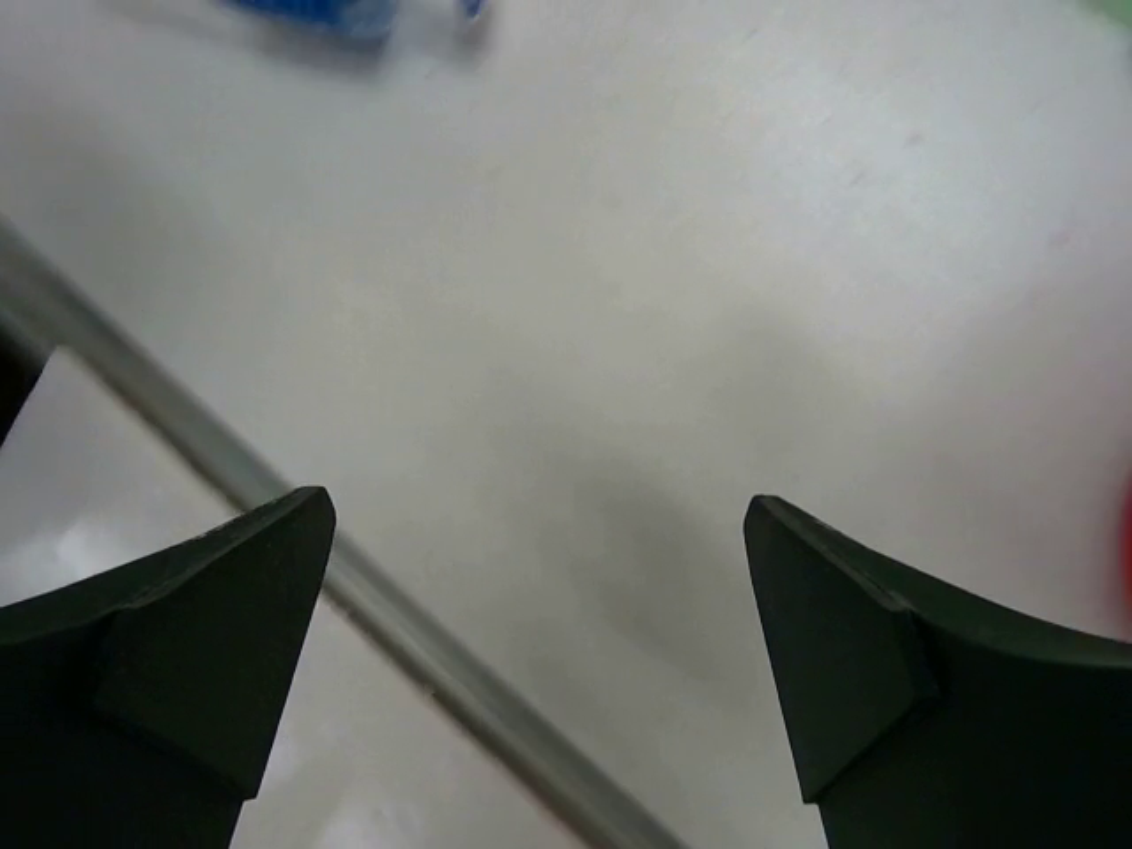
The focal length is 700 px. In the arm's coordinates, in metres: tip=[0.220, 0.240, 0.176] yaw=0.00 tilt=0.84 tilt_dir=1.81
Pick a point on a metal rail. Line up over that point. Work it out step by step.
Metal rail: pixel (354, 584)
Going straight down, the gripper lands at: (648, 447)
Gap right in the image ≈ -0.147 m
Gap up in the image ≈ -0.074 m
Image right, in the arm's axes = (cos(yaw), sin(yaw)) = (cos(0.00), sin(0.00)) = (1.000, 0.000)
Image up, in the arm's axes = (-sin(yaw), cos(yaw)) = (0.000, 1.000)
Move = gap right × image right + gap up × image up = -0.147 × (1.000, 0.000) + (-0.074) × (0.000, 1.000) = (-0.147, -0.074) m
Goal = tip + move = (0.220, 0.240) + (-0.147, -0.074) = (0.073, 0.166) m
Length of the move = √((-0.147)² + (-0.074)²) = 0.165 m
Lined up to begin with (within 0.02 m)? 0.165 ≥ 0.02, so no
